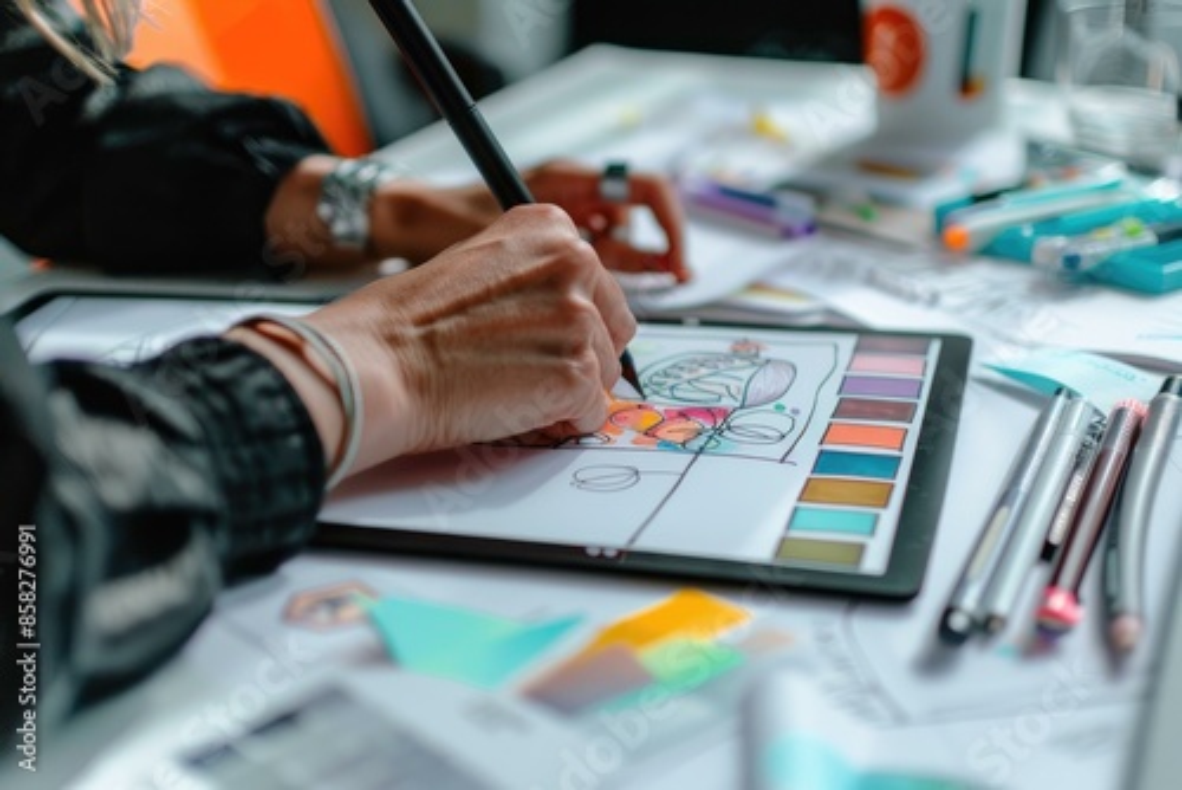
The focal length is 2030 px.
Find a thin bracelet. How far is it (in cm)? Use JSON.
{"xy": [339, 381], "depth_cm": 64.0}
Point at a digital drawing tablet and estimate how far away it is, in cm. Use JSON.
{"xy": [660, 460], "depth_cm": 66.6}
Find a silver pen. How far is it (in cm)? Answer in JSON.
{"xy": [1001, 526], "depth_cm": 60.6}
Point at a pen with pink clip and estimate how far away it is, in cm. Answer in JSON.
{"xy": [1090, 521], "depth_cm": 60.6}
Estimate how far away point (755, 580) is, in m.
0.593
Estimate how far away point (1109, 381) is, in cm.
70.6
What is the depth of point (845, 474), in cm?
64.8
